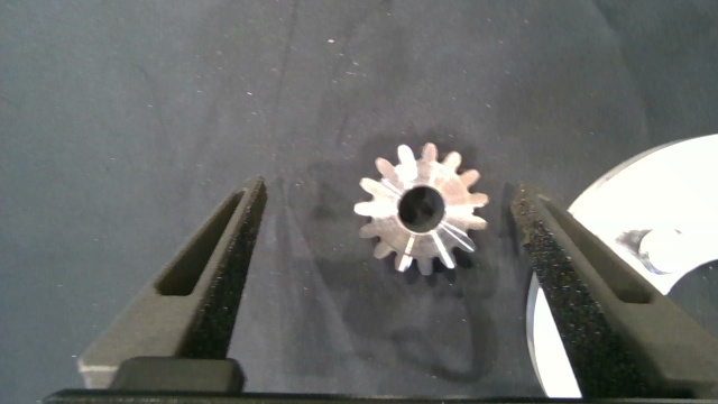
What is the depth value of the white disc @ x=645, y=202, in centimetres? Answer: Close to 13.2 cm.
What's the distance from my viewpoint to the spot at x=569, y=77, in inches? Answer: 5.3 in.
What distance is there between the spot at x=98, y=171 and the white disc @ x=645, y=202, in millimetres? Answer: About 213 mm, straight-line.
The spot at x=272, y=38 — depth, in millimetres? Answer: That's 139 mm.
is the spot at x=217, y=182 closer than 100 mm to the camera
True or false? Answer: False
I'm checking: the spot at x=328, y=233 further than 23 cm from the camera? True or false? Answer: False
